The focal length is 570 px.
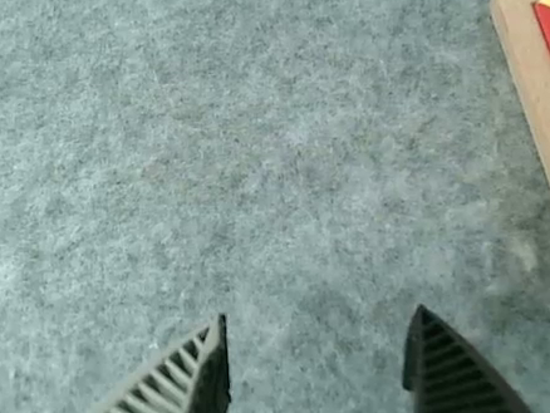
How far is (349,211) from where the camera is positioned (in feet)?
0.56

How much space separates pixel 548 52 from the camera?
166mm

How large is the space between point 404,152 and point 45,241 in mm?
124

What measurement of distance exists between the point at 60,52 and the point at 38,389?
0.425 ft

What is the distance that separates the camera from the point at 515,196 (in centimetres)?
16.1

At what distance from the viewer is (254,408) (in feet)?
0.52

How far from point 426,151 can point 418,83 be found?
0.02 meters

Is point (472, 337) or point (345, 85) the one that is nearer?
point (472, 337)

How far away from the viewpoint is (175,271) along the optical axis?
0.18 meters

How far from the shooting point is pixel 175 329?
0.562 feet

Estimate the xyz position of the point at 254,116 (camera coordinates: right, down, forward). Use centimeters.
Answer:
(-0.7, -3.0, 19.4)

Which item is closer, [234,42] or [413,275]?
[413,275]

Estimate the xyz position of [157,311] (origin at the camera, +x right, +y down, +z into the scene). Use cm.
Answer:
(-3.6, 3.3, 17.5)

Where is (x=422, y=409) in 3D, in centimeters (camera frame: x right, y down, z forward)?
(2.6, 3.6, 9.8)

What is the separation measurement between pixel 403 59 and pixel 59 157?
12.5 cm

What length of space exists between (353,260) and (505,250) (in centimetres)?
4.2

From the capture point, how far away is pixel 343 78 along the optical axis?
190mm

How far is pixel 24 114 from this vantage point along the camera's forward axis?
0.22 meters

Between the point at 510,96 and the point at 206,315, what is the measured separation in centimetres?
11.2

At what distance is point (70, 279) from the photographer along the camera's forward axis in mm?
189

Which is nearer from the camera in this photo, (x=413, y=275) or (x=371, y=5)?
(x=413, y=275)
